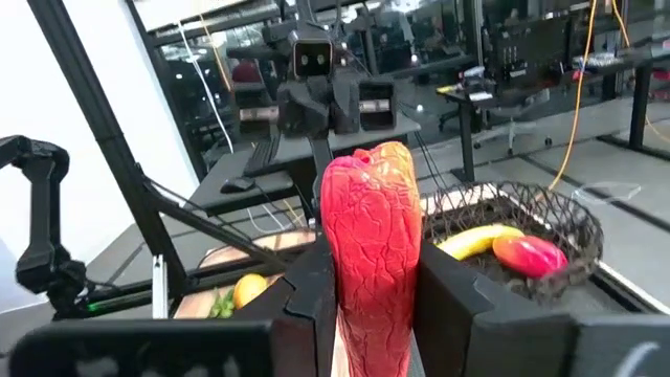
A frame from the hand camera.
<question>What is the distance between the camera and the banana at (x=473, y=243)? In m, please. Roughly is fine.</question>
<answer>Maybe 0.60 m.</answer>
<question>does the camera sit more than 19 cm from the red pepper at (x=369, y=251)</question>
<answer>No</answer>
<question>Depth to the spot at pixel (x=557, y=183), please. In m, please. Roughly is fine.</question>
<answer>That's 2.53 m.</answer>
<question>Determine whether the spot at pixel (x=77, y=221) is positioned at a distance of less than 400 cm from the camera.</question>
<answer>Yes</answer>
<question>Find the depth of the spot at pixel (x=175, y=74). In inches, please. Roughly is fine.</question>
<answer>It's 136 in away.</answer>
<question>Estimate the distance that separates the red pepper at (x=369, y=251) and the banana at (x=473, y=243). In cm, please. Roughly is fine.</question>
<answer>It's about 57 cm.</answer>
